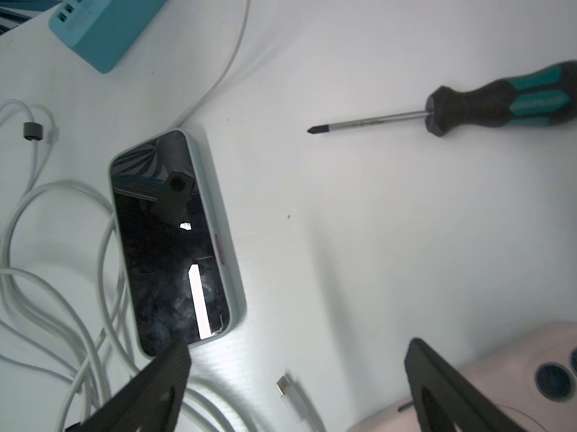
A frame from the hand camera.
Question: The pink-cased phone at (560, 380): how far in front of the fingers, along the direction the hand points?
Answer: Approx. 1.3 centimetres.

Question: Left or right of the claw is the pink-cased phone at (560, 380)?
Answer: That's right.

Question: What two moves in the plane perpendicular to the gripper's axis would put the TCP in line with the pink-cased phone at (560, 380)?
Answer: Move 13.2 centimetres to the right and 3.7 centimetres down.

